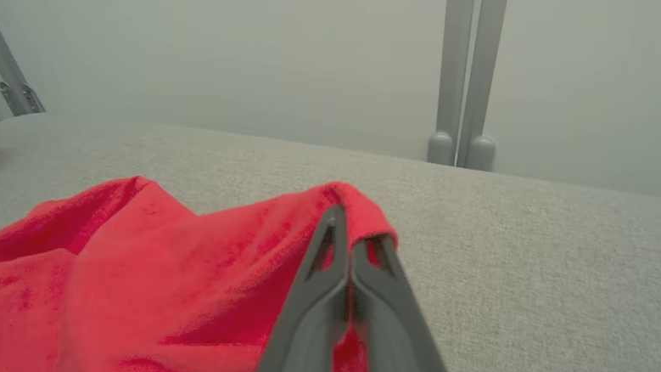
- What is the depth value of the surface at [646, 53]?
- 506 mm
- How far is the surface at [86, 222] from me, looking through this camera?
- 297 mm
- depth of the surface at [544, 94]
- 583 mm
